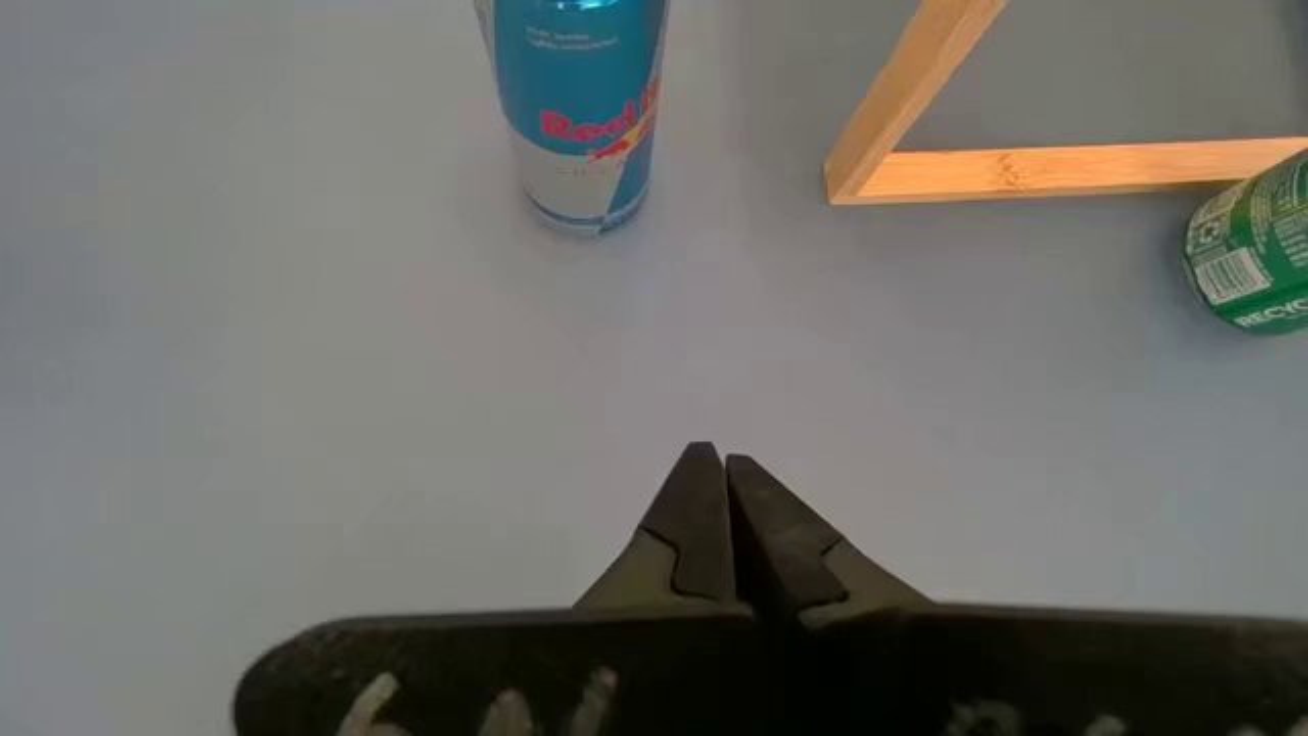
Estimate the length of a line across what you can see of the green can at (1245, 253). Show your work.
Real span ≈ 6.0 cm
Edge pixels: (1245, 182), (1245, 330)
Span in the image = 330 - 182 = 148 px
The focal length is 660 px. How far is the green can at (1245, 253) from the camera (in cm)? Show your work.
Depth = focal length * real span / span in the image = 660 * 6.0 / 148 = 26.8 cm
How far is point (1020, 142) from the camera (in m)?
0.299
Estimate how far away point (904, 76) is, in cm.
21.2
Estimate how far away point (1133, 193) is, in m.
0.297
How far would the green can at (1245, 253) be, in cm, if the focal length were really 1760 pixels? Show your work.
Depth = focal length * real span / span in the image = 1760 * 6.0 / 148 = 71.4 cm
